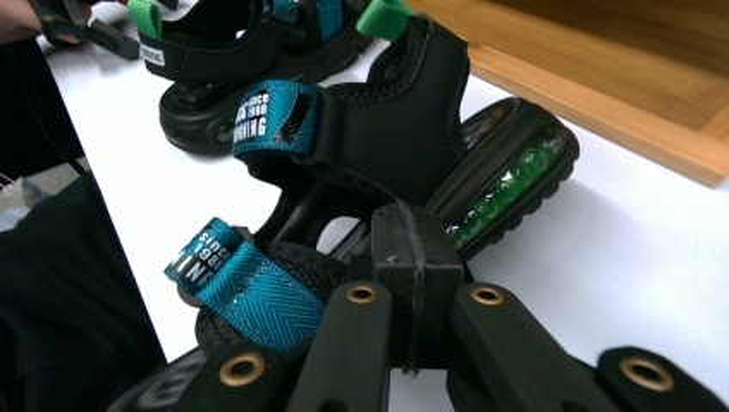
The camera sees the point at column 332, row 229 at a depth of 21 cm.
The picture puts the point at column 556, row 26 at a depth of 26 cm.
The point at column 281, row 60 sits 27 cm from the camera.
